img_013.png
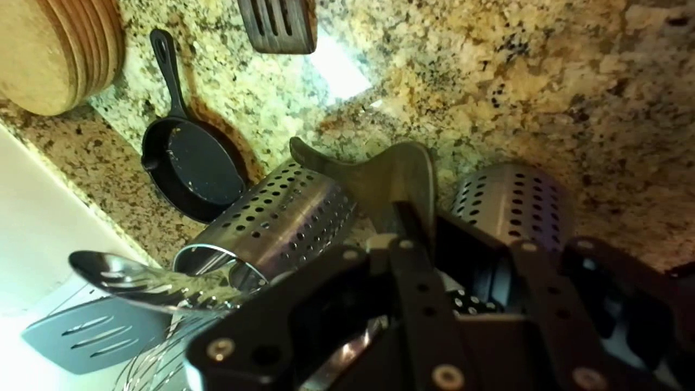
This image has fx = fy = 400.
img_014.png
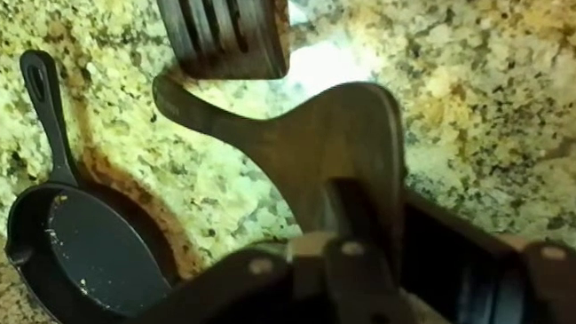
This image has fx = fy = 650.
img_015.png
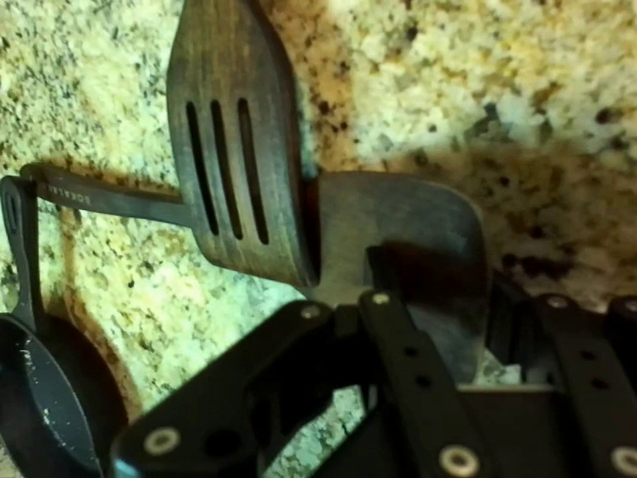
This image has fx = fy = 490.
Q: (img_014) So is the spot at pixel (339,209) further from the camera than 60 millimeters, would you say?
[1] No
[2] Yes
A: [2]
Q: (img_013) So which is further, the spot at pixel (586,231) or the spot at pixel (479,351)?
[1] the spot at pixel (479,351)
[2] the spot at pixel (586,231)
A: [2]
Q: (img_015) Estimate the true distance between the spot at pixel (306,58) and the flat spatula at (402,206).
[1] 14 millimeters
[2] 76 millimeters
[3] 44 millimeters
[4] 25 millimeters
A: [2]
